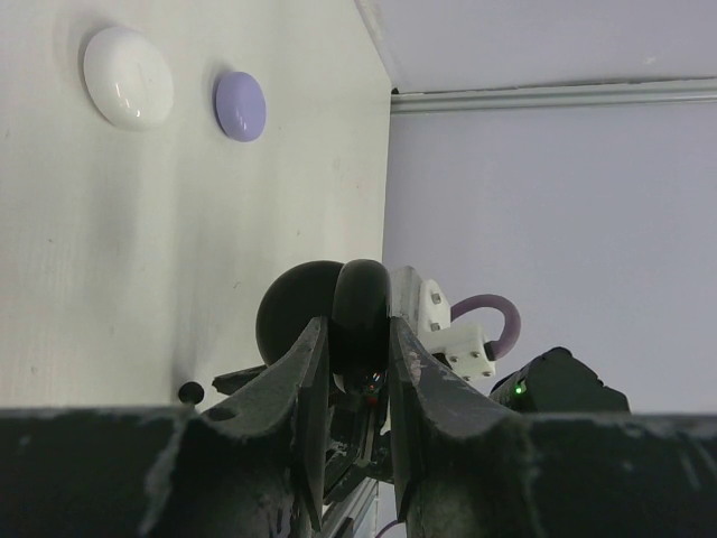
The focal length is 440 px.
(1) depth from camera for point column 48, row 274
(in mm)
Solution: 196 mm.
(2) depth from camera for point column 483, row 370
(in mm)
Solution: 183 mm.
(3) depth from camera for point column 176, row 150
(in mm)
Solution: 273 mm.
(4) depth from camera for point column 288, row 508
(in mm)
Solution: 64 mm.
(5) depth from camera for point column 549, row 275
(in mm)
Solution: 818 mm.
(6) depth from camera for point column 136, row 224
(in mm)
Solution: 244 mm.
